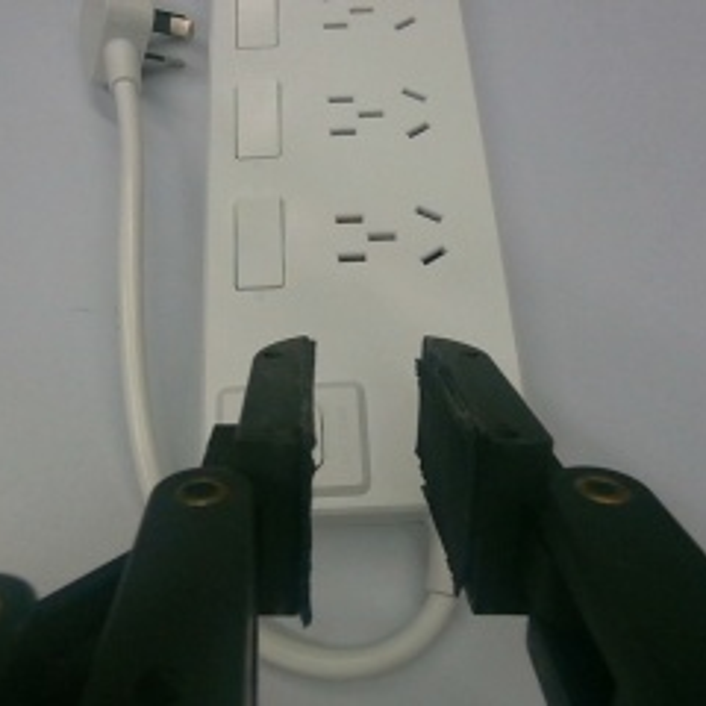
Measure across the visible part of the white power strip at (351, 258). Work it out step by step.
True size ≈ 8.3 cm
Opposite edges: (207, 258), (498, 258)
Apparent size = 498 − 207 = 291 px
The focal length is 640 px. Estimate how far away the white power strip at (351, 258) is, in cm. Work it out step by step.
Depth = focal length × true size ÷ apparent size = 640 × 8.3 ÷ 291 = 18.3 cm
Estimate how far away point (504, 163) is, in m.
0.220
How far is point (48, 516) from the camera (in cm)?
18.4
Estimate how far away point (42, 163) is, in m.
0.228
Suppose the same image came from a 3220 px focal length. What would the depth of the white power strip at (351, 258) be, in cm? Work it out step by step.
Depth = focal length × true size ÷ apparent size = 3220 × 8.3 ÷ 291 = 91.8 cm
